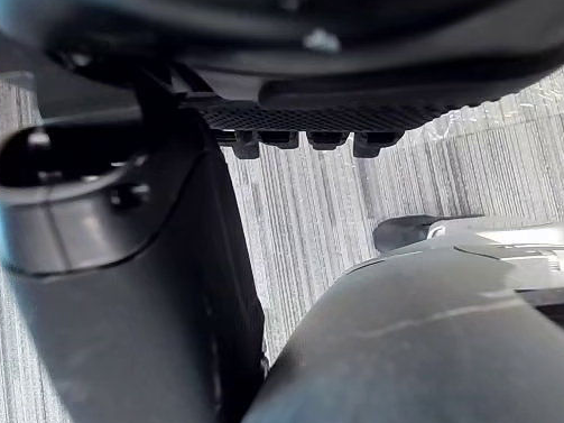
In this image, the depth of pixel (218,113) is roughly 71 mm.
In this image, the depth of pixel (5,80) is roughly 55 mm.
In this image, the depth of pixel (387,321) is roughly 74 mm.
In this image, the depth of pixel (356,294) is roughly 86 mm.
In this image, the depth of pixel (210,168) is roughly 60 mm.
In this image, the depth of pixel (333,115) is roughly 78 mm.
